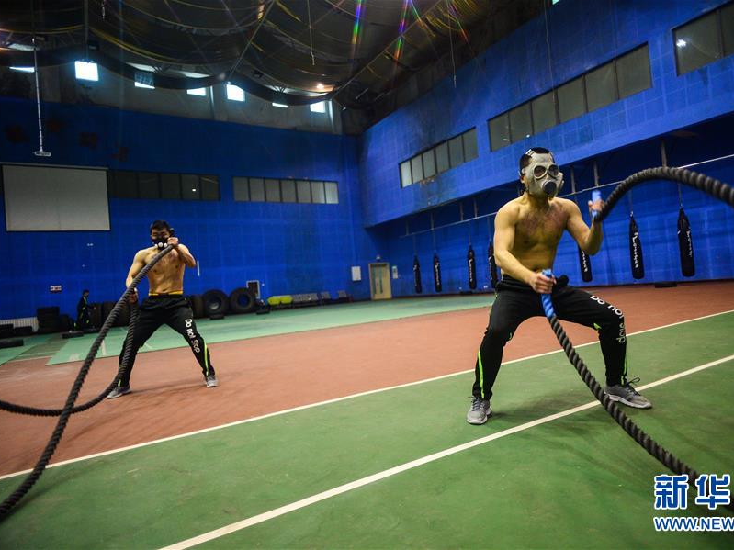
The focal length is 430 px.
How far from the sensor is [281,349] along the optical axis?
305 inches

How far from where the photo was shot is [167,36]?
14391 mm

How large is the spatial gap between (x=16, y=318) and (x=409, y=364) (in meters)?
19.8

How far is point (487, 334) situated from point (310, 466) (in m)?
1.52

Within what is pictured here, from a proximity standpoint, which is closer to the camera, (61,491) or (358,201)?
(61,491)

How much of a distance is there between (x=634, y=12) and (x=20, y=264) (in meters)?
24.8

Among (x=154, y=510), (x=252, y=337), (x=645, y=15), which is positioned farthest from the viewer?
(x=645, y=15)

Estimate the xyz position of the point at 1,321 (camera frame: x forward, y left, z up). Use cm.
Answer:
(1791, 1481, -190)

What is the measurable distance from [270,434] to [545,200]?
272cm

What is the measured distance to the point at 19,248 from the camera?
18.5m

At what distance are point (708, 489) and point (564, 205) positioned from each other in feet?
6.90

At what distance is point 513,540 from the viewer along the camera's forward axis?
164 centimetres

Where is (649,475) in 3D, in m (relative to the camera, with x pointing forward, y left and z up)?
(2.07, -1.41, -1.00)

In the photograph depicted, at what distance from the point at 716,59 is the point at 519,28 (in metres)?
7.19

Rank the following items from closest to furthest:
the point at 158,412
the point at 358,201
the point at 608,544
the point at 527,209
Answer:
1. the point at 608,544
2. the point at 527,209
3. the point at 158,412
4. the point at 358,201

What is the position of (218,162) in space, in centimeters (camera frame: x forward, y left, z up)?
(2272, 780, 590)

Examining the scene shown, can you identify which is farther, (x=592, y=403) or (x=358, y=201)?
(x=358, y=201)

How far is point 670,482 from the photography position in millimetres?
1935

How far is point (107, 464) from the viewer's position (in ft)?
9.65

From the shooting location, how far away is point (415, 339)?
7.46 meters

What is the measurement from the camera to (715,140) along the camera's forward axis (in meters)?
12.5

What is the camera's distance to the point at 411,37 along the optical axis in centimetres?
1842
